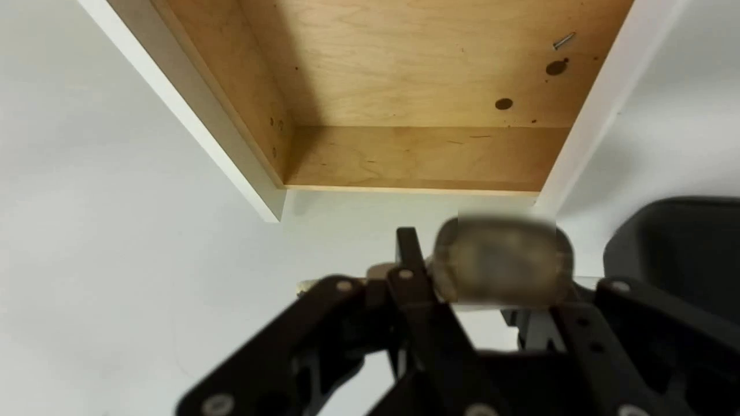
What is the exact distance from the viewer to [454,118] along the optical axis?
510 mm

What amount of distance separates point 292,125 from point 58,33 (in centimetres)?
29.3

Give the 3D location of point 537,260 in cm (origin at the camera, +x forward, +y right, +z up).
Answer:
(11.0, 4.3, -1.3)

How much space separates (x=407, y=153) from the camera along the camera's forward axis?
19.97 inches

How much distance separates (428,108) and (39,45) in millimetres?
472

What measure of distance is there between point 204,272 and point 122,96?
10.40 inches

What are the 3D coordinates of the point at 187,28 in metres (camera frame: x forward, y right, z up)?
(0.309, -0.136, 0.132)

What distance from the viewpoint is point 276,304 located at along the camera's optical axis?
0.59m

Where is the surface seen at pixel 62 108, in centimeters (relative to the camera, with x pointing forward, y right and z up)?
(60.5, -44.2, 14.3)

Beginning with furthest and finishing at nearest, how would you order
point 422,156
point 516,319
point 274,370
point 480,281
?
point 422,156 > point 516,319 > point 480,281 > point 274,370

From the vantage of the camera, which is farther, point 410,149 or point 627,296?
point 410,149

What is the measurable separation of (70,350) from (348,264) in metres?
0.44

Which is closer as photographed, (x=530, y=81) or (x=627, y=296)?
(x=627, y=296)

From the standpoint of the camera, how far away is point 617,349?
0.290ft

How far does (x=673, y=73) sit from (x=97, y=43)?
0.57 metres

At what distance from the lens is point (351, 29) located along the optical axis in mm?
406

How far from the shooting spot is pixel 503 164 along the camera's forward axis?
493 mm

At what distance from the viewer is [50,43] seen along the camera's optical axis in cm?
51.0

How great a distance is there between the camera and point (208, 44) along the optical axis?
0.34m

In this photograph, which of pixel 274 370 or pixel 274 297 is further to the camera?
pixel 274 297

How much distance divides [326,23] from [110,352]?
0.56m

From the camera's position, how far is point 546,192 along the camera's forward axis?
1.292 feet

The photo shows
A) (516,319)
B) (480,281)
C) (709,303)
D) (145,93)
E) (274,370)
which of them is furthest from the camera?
(145,93)
